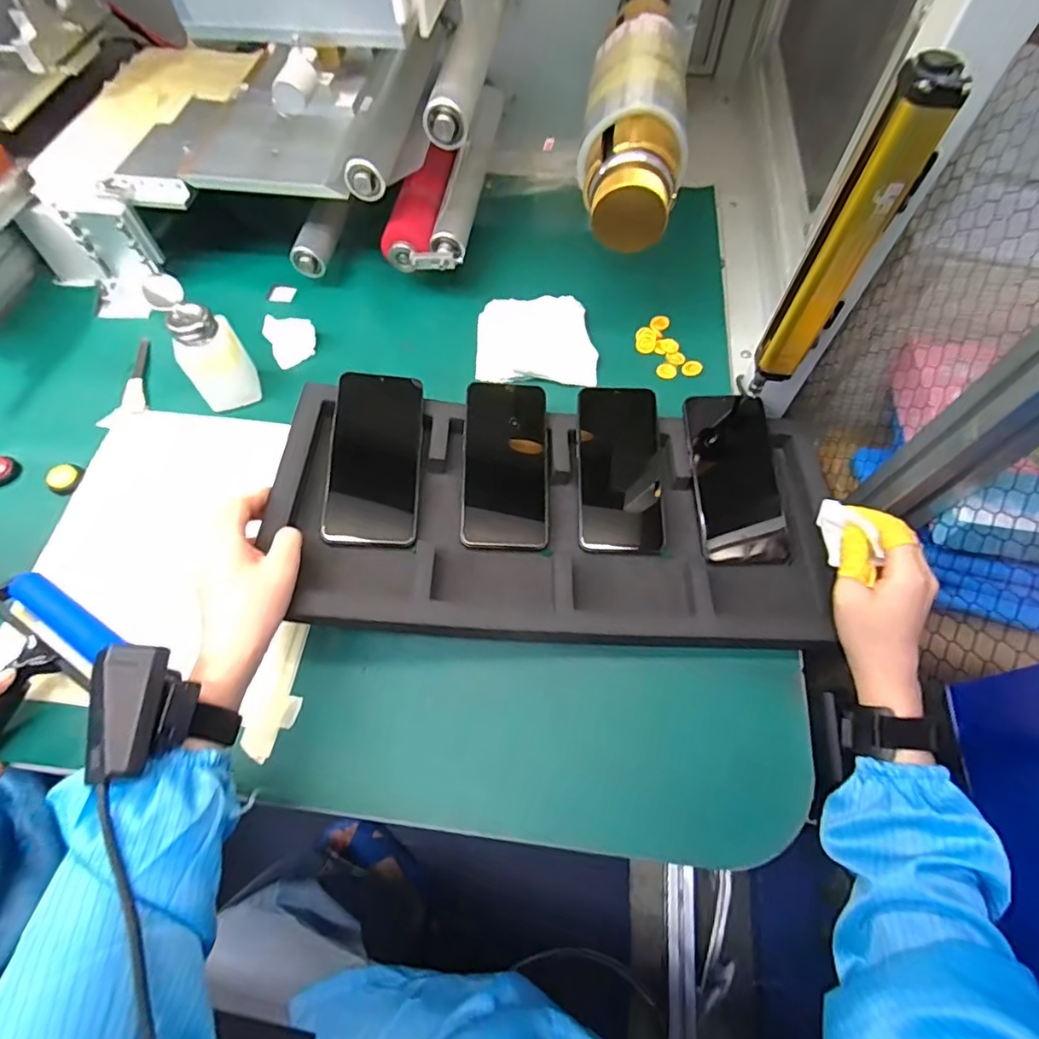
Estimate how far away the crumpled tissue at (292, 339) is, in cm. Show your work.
Opposite edges: (288, 317), (287, 370)
Physical span ≈ 5.9 cm
Span in the image = √((288 − 287)² + (370 − 317)²) = 53 px
Focal length ≈ 550 px
Depth = focal length × physical span ÷ span in the image = 550 × 5.9 ÷ 53 = 61.2 cm
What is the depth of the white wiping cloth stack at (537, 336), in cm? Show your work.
Opposite edges: (475, 353), (598, 353)
Physical span ≈ 13.9 cm
Span in the image = 598 − 475 = 123 px
Depth = focal length × physical span ÷ span in the image = 550 × 13.9 ÷ 123 = 62.2 cm
